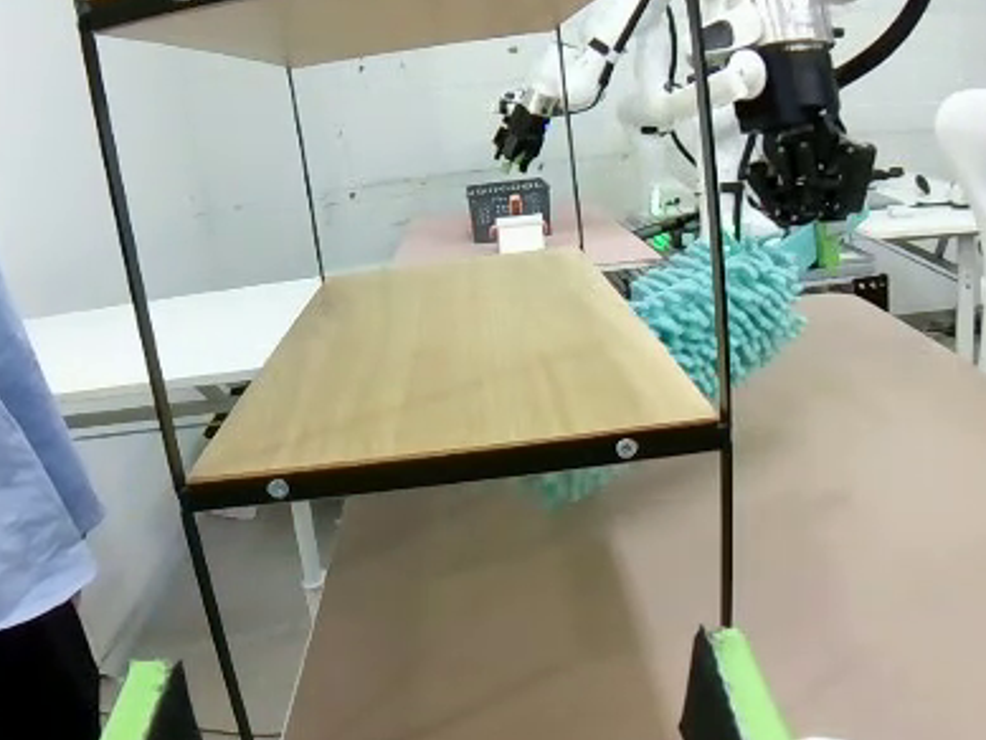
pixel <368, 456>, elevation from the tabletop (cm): 16.0
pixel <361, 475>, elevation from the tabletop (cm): 15.5
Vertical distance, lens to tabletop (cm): 28.4
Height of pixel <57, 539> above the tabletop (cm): 2.8
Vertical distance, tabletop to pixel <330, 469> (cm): 15.9
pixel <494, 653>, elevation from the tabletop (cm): 0.0
